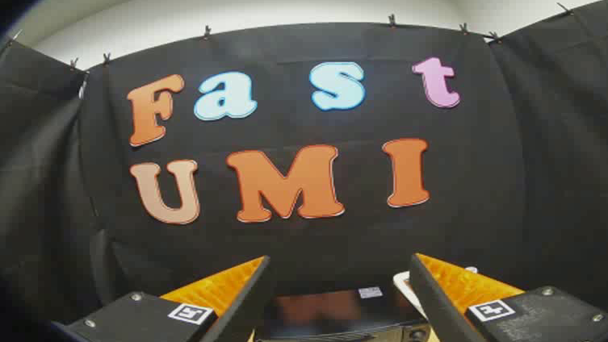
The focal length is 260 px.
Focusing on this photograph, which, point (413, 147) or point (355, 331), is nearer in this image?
point (355, 331)

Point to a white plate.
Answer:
(405, 287)

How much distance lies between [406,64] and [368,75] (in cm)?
19.4

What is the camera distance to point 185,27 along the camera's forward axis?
5.039 ft

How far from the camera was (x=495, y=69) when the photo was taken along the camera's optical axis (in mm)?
1012

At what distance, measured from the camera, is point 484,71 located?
100.8cm

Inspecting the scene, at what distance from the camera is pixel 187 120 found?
0.996m

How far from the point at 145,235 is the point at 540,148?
1.895m

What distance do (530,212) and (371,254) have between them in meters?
0.863

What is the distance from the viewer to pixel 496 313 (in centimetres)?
6.3

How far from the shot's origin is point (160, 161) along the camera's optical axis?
0.994m

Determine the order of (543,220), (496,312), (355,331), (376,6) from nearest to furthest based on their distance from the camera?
(496,312)
(355,331)
(543,220)
(376,6)

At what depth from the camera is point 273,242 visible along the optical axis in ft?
3.231

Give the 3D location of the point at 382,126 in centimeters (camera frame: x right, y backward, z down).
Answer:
(30.2, -98.5, -20.2)

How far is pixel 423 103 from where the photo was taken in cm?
98.9

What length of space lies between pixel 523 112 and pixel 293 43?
118.0 cm

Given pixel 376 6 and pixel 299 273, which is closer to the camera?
pixel 299 273

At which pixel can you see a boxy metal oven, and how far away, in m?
[341,334], 0.485 m

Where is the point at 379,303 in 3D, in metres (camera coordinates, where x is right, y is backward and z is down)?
(0.192, -0.609, 0.415)
